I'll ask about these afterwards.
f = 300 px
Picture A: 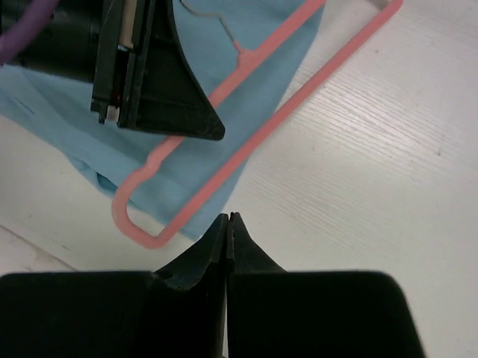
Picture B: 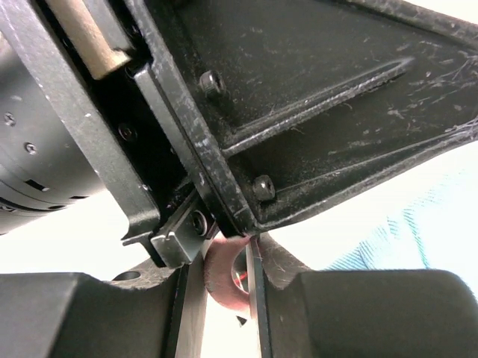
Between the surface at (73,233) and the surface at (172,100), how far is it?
Just about 22.8 inches.
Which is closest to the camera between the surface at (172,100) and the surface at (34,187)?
Pretty sure it's the surface at (172,100).
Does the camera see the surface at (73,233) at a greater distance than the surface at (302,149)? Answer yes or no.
yes
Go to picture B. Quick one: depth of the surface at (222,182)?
3.0 inches or so.
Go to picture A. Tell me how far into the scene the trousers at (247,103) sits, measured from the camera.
That's 12.1 inches.
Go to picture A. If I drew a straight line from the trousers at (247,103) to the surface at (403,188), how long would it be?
Straight line: 7.3 inches.
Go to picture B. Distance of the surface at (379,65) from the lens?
Approximately 2.8 inches.
